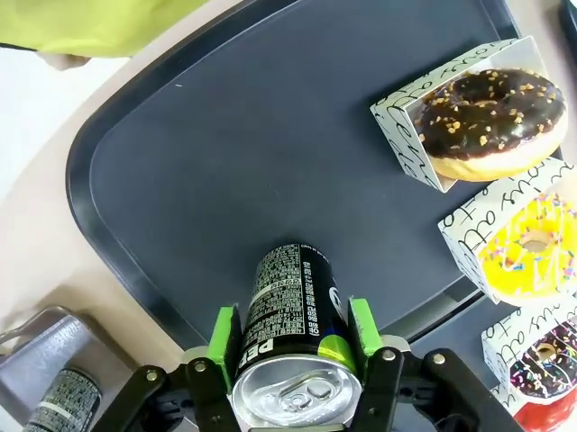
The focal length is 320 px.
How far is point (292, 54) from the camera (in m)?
0.174
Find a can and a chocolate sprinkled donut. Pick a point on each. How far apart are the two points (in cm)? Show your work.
Can: at (297, 382), depth ≈ 10.4 cm
Chocolate sprinkled donut: at (493, 121), depth ≈ 11.9 cm
Difference across the image ≈ 13.2 cm
Depth difference = 11.9 − 10.4 = 1.5 cm
Total distance = √(difference across the image² + depth difference²) = √(13.2² + 1.5²) = 13.3 cm
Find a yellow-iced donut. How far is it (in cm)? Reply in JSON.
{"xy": [527, 260], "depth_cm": 16.4}
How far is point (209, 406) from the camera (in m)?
0.080
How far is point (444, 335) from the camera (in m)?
0.268
